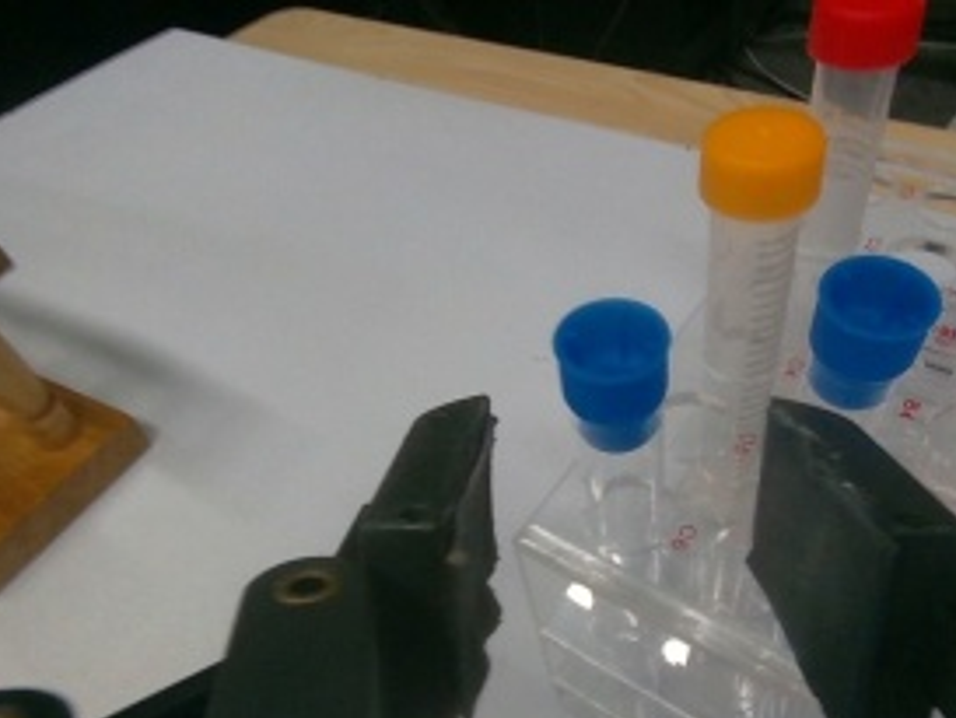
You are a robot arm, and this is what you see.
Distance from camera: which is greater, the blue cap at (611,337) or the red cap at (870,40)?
red cap
